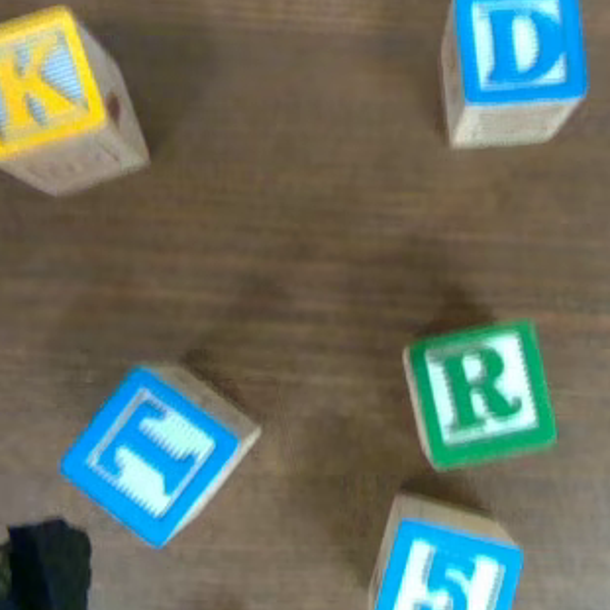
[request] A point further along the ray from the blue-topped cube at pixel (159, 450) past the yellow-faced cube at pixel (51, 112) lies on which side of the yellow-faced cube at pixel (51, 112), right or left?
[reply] left
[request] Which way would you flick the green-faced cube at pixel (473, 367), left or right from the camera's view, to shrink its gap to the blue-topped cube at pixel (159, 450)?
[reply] left
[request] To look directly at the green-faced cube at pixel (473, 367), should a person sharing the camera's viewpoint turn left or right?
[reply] right
